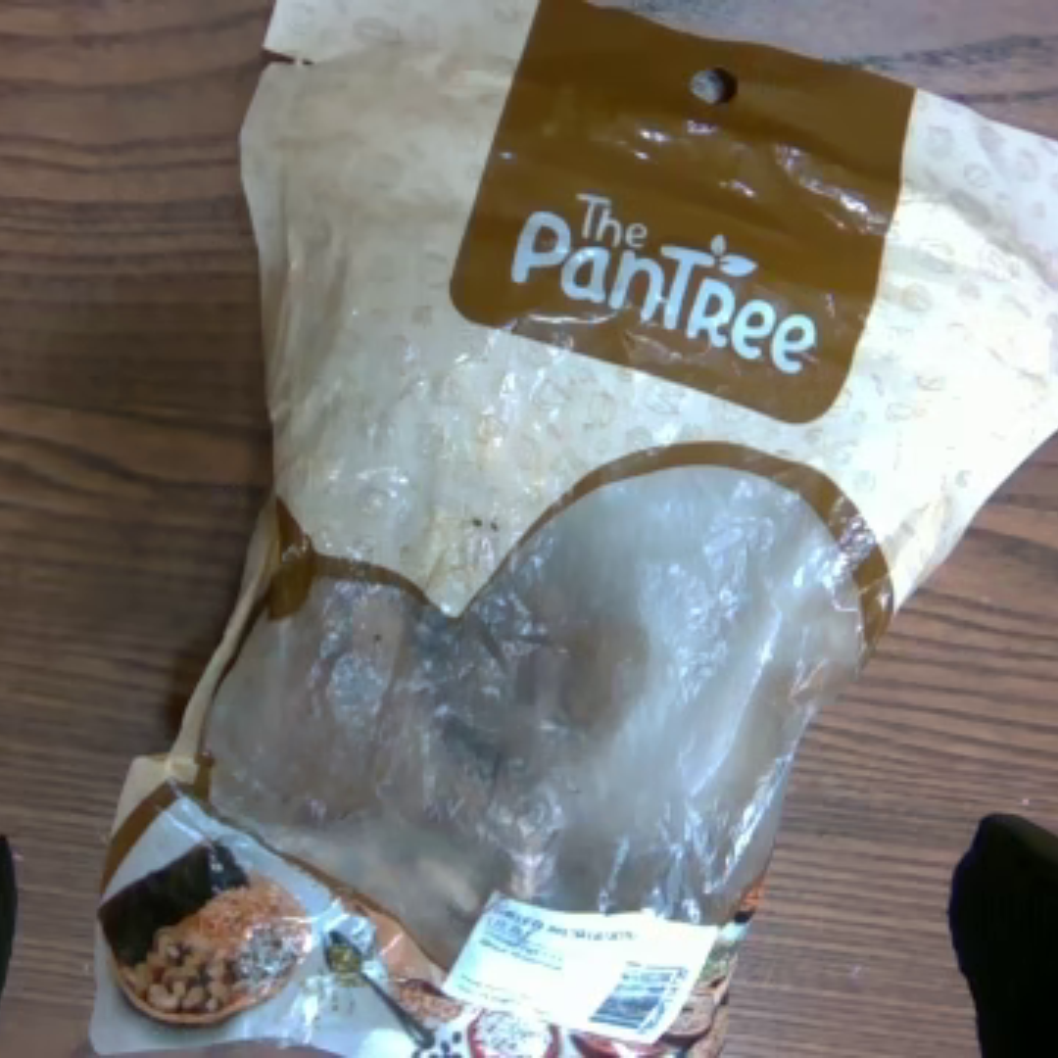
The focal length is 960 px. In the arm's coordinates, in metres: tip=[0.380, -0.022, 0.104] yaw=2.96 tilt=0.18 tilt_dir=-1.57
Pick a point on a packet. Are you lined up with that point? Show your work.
Packet: pixel (686, 283)
Where the gripper would land: (464, 603)
Gap right in the image ≈ 0.036 m
Gap up in the image ≈ 0.055 m
Image right, in the arm's axes = (cos(yaw), sin(yaw)) = (cos(2.96), sin(2.96)) = (-0.984, 0.181)
Image up, in the arm's axes = (-sin(yaw), cos(yaw)) = (-0.181, -0.984)
Move = gap right × image right + gap up × image up = 0.036 × (-0.984, 0.181) + 0.055 × (-0.181, -0.984) = (-0.045, -0.048) m
Target = tip + move = (0.380, -0.022) + (-0.045, -0.048) = (0.335, -0.070) m
Distance to move = √((-0.045)² + (-0.048)²) = 0.066 m
Lined up (within 0.02 m)? 0.066 ≥ 0.02, so no
